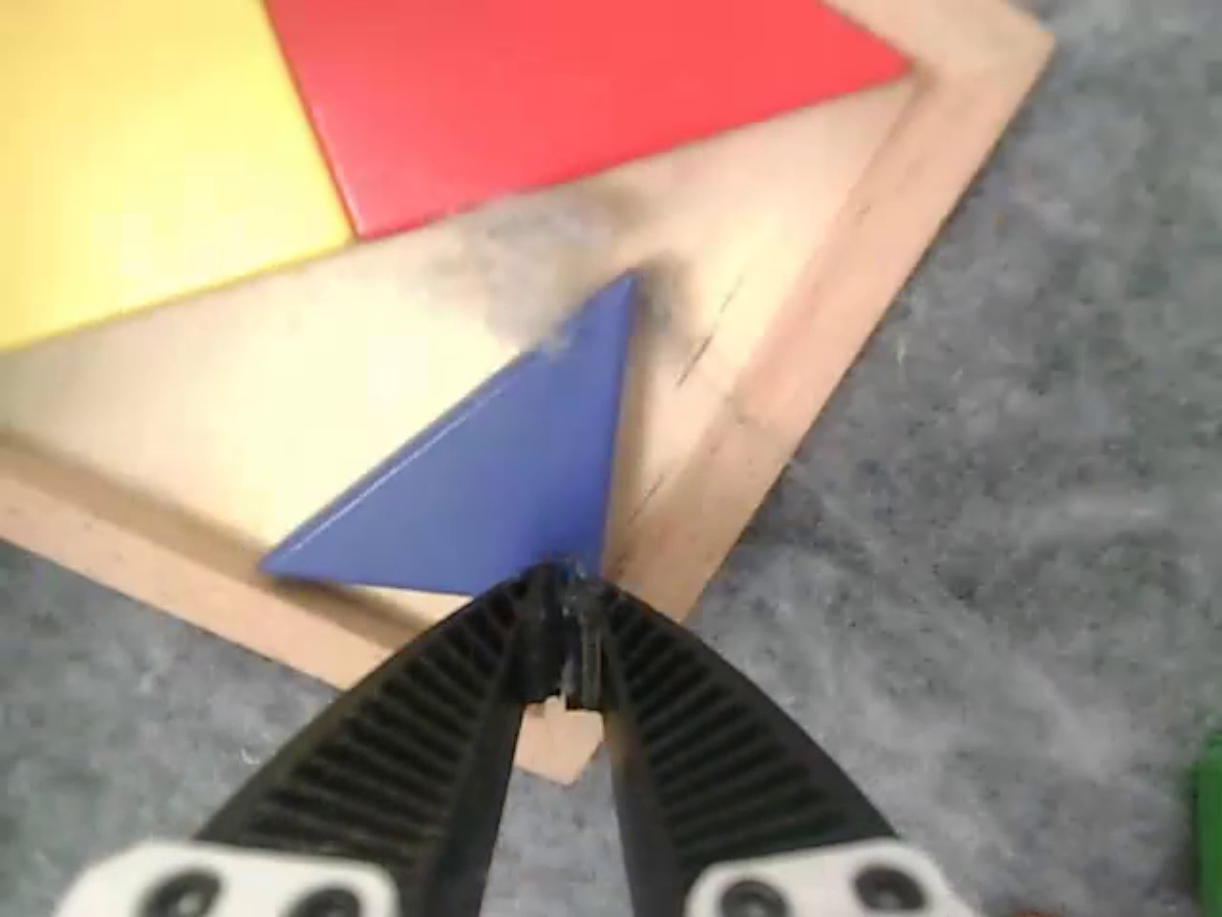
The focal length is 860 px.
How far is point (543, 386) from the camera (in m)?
0.12
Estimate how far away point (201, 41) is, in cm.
10.1
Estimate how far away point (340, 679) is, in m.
0.13
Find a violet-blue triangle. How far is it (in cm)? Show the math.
Pixel: (487, 480)
Edges: (441, 417), (552, 558)
Span in the image = √((552 - 441)² + (558 - 417)²) = 179 px
Physical span ≈ 2.7 cm
Depth = focal length · physical span / span in the image = 860 · 2.7 / 179 = 13.0 cm
